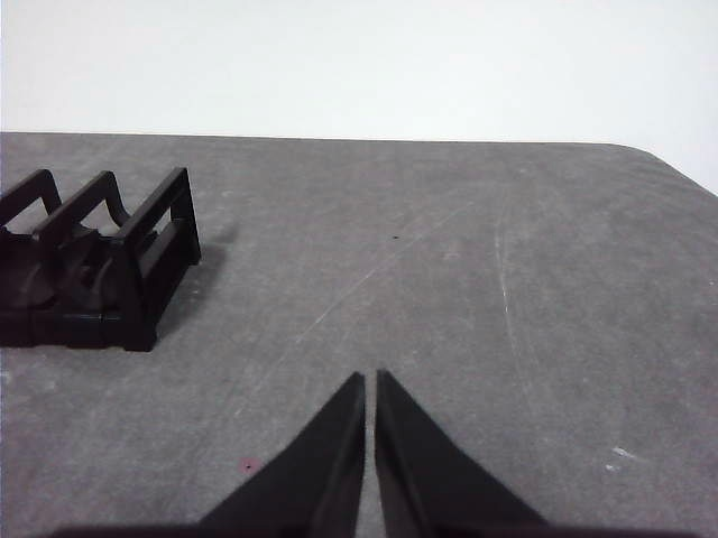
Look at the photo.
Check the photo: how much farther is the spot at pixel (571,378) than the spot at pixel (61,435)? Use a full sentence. The spot at pixel (571,378) sits deeper in the scene than the spot at pixel (61,435), by 5.1 cm.
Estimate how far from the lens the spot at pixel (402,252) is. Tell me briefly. The depth of the spot at pixel (402,252) is 43.9 cm.
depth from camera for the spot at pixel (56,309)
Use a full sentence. The estimated depth of the spot at pixel (56,309) from the camera is 31.3 cm.
